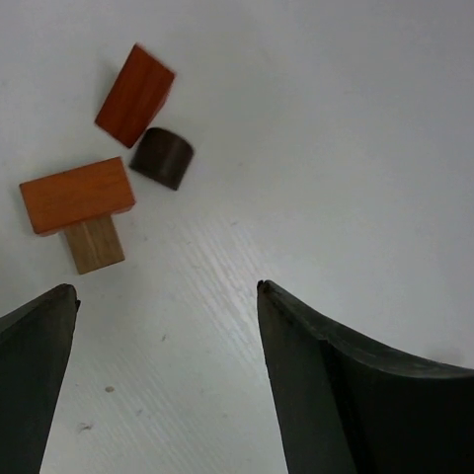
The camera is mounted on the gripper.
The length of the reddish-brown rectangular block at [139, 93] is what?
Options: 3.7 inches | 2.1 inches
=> 2.1 inches
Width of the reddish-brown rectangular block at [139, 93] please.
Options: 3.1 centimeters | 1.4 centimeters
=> 3.1 centimeters
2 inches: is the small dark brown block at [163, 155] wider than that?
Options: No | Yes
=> No
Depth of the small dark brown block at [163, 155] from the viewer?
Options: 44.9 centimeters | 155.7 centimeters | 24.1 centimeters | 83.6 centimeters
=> 24.1 centimeters
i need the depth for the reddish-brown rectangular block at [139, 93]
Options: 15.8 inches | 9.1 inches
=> 9.1 inches
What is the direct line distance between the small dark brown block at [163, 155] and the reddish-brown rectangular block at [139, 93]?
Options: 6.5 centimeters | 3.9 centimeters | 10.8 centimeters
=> 3.9 centimeters
